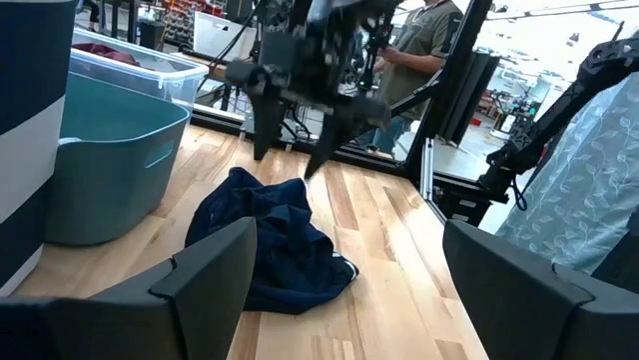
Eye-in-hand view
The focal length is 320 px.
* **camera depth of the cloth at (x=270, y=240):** 362 mm
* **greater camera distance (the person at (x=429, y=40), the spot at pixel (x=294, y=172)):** the person at (x=429, y=40)
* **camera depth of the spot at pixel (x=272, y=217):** 384 mm
